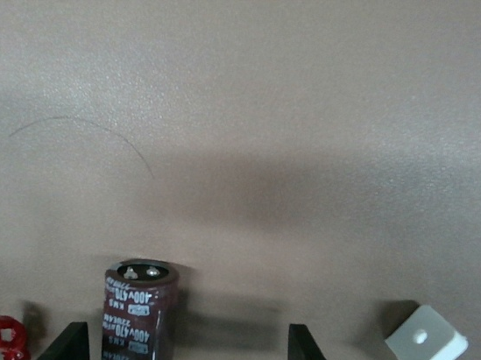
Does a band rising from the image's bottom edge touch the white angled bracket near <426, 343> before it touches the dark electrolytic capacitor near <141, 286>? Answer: Yes
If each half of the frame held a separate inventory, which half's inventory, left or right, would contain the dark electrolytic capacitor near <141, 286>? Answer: Left
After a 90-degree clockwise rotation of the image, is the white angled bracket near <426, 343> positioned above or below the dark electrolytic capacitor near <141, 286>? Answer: Below
